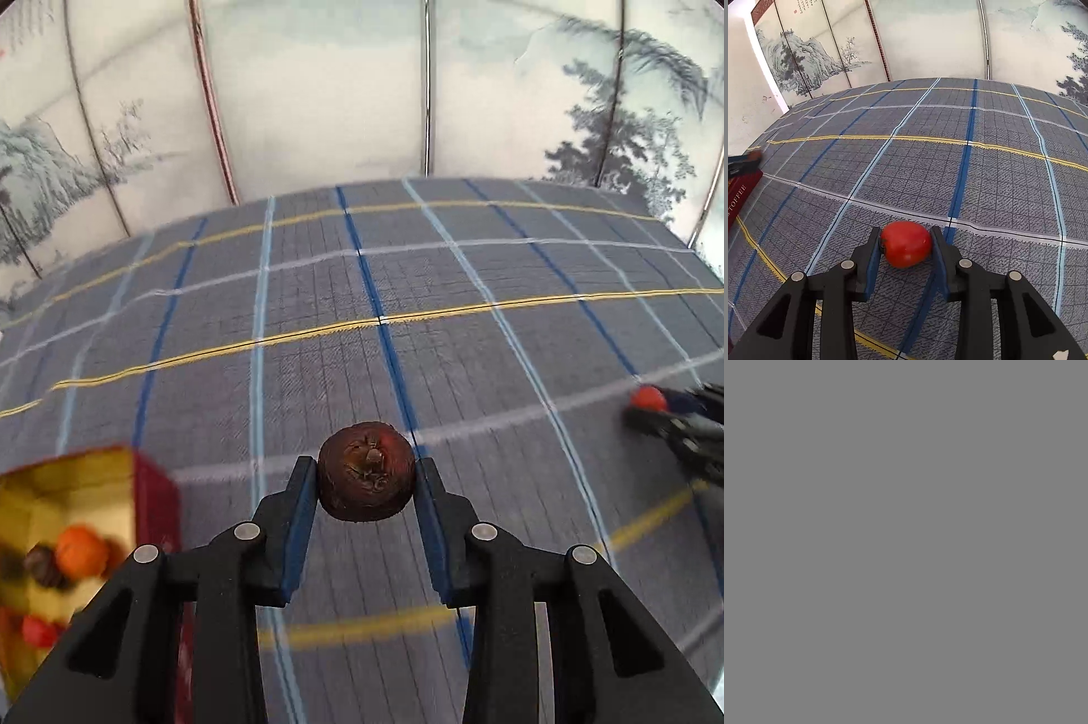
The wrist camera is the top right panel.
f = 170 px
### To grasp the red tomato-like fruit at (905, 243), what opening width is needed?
Looks like 3.2 cm.

